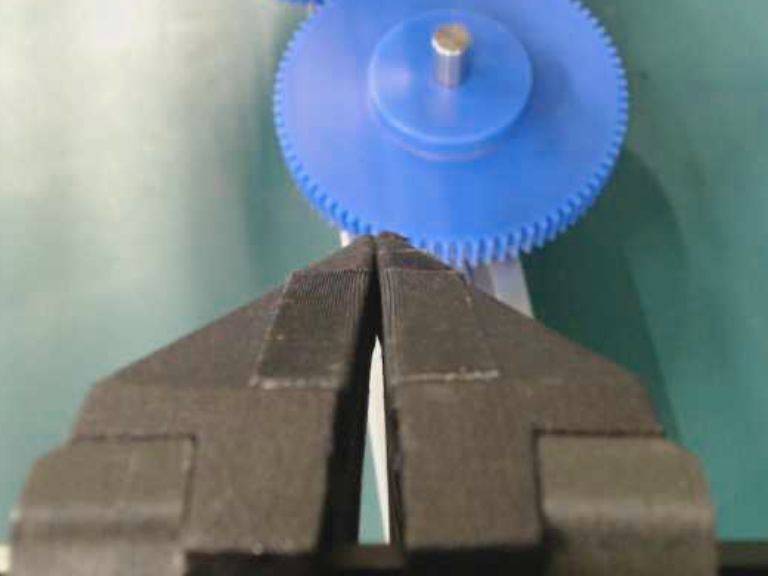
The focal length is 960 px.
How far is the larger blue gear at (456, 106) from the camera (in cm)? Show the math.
True size ~ 11.7 cm
Opposite edges: (286, 54), (616, 156)
Size in the image = sqrt((616 - 286)**2 + (156 - 54)**2) = 345 px
Depth = focal length * true size / size in the image = 960 * 11.7 / 345 = 32.6 cm
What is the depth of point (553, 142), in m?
0.314
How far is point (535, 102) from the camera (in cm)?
32.1
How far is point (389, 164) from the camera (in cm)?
31.2
